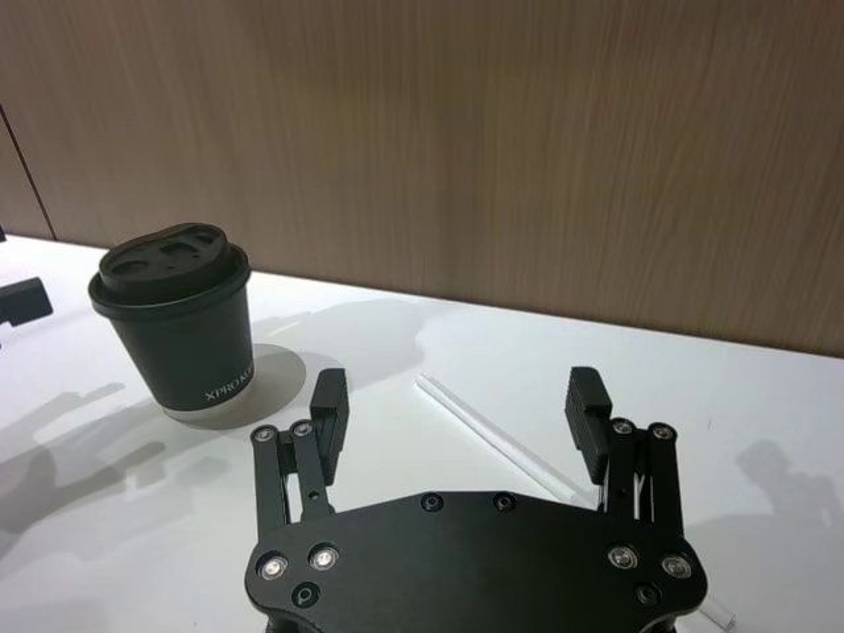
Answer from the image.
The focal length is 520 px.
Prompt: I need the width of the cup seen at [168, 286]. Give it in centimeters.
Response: 8

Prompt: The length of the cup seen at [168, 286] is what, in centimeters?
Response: 12

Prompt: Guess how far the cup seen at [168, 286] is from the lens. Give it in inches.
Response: 11

